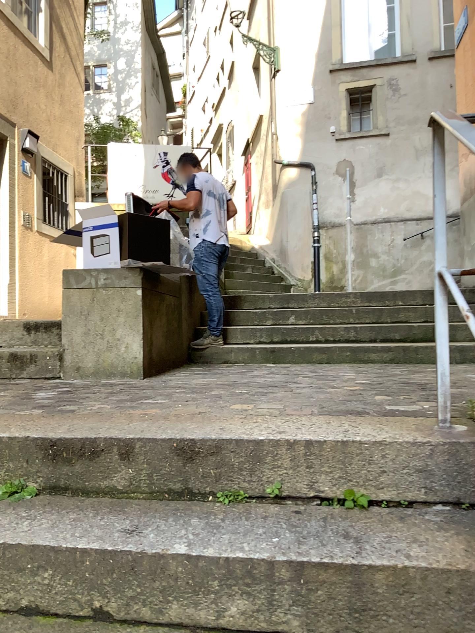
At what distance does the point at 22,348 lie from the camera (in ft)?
10.6

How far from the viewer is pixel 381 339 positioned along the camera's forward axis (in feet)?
13.9

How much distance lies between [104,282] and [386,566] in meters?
2.43

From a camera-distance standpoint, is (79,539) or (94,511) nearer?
(79,539)

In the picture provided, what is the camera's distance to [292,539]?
3.89ft

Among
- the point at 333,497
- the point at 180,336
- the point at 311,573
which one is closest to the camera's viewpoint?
the point at 311,573

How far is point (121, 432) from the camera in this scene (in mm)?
1537

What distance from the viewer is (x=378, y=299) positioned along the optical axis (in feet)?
16.0

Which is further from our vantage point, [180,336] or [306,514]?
[180,336]

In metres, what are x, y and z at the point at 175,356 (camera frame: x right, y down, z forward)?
(-0.46, 0.30, 3.84)

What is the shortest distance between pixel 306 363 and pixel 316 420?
2.27m

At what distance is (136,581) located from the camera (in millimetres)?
1175

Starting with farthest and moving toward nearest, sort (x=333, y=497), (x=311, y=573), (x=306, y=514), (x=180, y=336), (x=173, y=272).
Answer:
(x=180, y=336) > (x=173, y=272) > (x=333, y=497) > (x=306, y=514) > (x=311, y=573)

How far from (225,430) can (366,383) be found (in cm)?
121

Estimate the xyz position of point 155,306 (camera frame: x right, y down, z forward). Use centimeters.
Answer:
(-51, -5, 328)

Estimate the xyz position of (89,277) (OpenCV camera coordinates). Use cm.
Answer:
(-89, -22, 314)

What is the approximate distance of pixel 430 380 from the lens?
99.9 inches

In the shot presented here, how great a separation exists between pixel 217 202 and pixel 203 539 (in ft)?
11.7

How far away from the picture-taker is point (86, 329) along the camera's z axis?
10.3ft

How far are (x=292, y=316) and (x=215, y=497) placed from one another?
3392 millimetres

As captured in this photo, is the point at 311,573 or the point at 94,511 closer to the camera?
the point at 311,573

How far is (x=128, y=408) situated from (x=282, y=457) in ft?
2.41

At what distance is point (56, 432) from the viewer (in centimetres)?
157
